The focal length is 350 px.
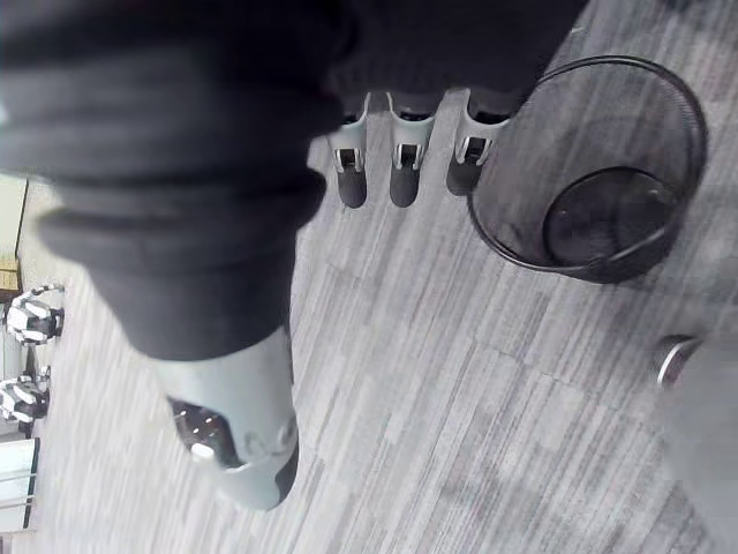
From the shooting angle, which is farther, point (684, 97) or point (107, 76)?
point (684, 97)

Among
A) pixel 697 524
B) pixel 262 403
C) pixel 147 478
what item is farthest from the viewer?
pixel 147 478

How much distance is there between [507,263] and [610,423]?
294 mm

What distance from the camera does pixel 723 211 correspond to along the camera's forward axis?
1.508 feet

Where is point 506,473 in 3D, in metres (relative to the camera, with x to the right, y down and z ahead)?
(0.258, 0.318, 0.600)

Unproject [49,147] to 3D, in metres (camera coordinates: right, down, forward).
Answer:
(-0.037, -0.017, 0.042)

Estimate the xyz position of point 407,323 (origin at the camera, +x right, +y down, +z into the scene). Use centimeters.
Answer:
(11.2, 7.8, 77.7)

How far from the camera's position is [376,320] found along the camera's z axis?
33.09 inches

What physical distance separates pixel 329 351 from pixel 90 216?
2.979ft

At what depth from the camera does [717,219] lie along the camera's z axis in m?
0.463

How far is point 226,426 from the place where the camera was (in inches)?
2.97

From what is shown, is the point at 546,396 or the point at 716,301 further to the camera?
the point at 546,396

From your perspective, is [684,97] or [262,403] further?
[684,97]

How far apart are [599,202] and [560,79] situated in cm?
24.5

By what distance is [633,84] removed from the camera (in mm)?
544

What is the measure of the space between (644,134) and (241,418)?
0.699 metres

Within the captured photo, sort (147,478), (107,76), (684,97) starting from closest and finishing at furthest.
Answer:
(107,76) → (684,97) → (147,478)

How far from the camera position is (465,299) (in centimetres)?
69.2

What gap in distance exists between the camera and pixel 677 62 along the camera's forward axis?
506 mm

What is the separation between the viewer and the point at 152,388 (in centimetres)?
171.0

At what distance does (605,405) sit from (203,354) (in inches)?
24.81

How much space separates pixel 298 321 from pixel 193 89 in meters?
1.023

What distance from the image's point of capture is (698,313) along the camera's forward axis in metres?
0.466
